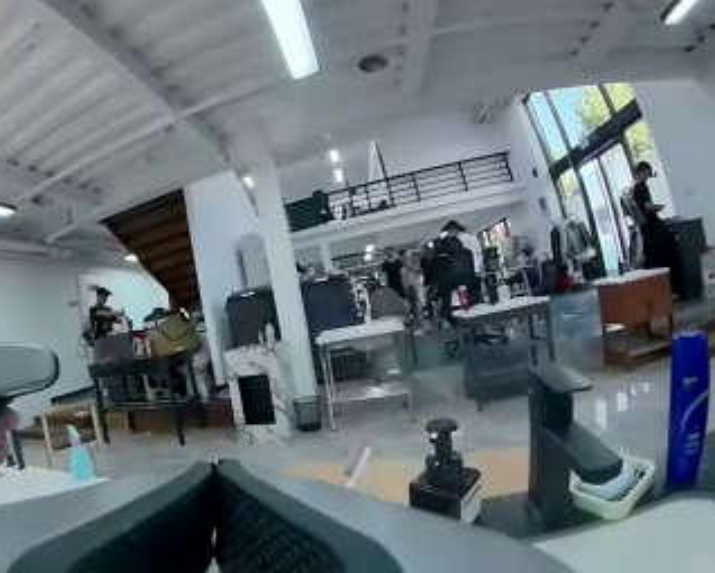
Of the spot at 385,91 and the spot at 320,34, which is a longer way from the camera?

spot at 385,91

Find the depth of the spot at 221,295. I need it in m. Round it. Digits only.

3.6

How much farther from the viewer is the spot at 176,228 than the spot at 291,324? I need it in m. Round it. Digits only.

0.9

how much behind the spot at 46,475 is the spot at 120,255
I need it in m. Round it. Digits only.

3.4

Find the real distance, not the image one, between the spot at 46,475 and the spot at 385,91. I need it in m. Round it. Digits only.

3.8

